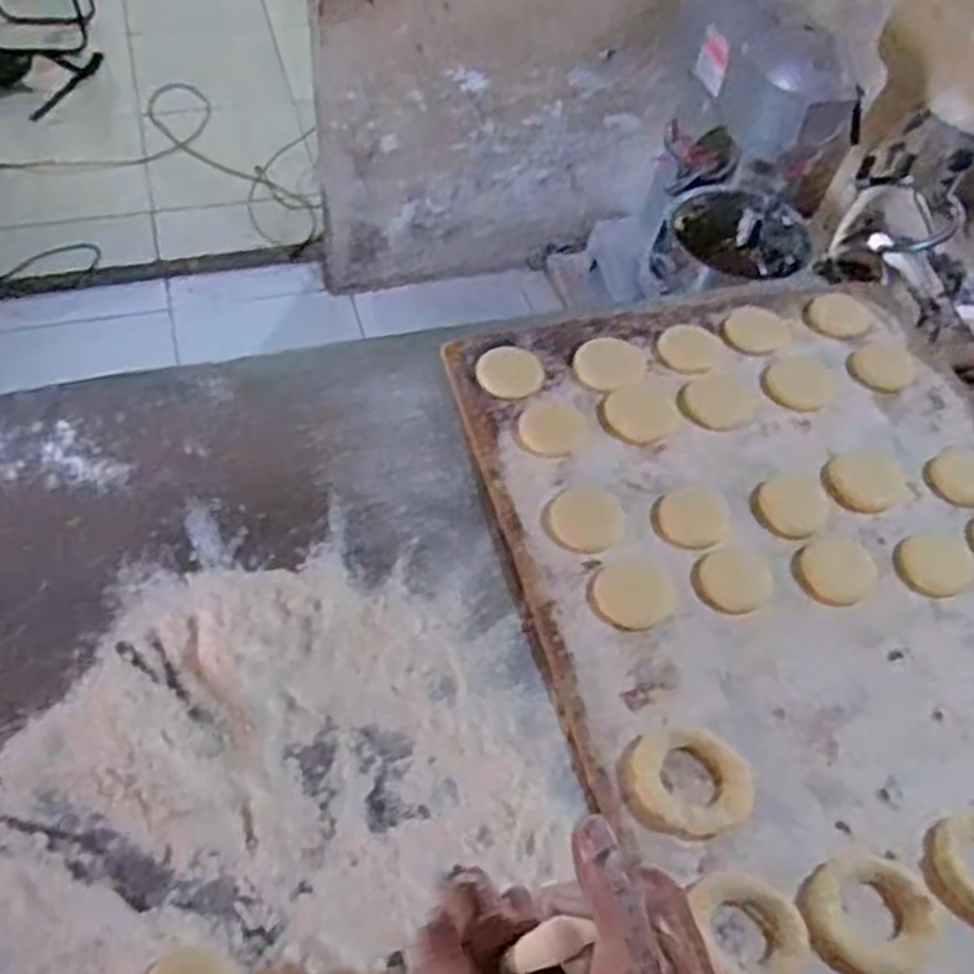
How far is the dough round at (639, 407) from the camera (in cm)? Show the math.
Edge pixels: (599, 413), (679, 413)
True span ≈ 6.2 cm
Span in pixels = 679 - 599 = 80 px
Focal length ≈ 910 px
Distance = focal length × true span / span in pixels = 910 × 6.2 / 80 = 70.5 cm
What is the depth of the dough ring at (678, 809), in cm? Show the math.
Edge pixels: (620, 783), (753, 783)
True span ≈ 7.8 cm
Span in pixels = 753 - 620 = 133 px
Distance = focal length × true span / span in pixels = 910 × 7.8 / 133 = 53.4 cm
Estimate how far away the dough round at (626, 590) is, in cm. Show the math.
Edge pixels: (587, 595), (676, 595)
True span ≈ 5.9 cm
Span in pixels = 676 - 587 = 89 px
Distance = focal length × true span / span in pixels = 910 × 5.9 / 89 = 60.3 cm
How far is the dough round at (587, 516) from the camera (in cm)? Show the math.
Edge pixels: (542, 519), (624, 519)
True span ≈ 5.8 cm
Span in pixels = 624 - 542 = 82 px
Distance = focal length × true span / span in pixels = 910 × 5.8 / 82 = 64.4 cm
